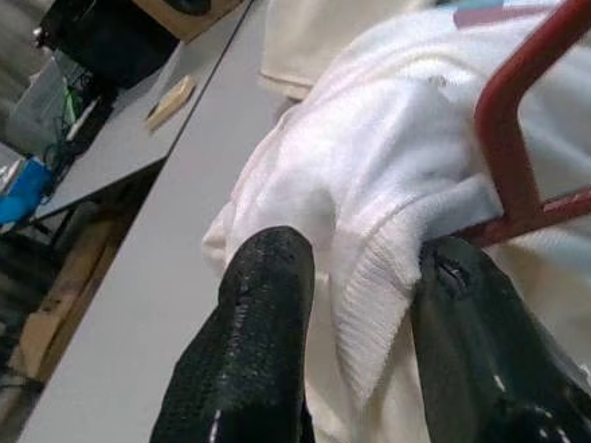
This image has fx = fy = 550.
(1) Distance of the garment at (390, 175) from the lens (m)?
Solution: ~0.097m
(2) Estimate the distance from the camera to the point at (271, 310). Answer in m.
Solution: ~0.072m
(3) What's the camera depth reading for the point at (400, 58) (m)?
Solution: ~0.124m
(4) Kindly provide the distance between the point at (490, 243) and the can at (237, 160). Answer in m.
Solution: I can't answer that: there isn't a can in the photo.
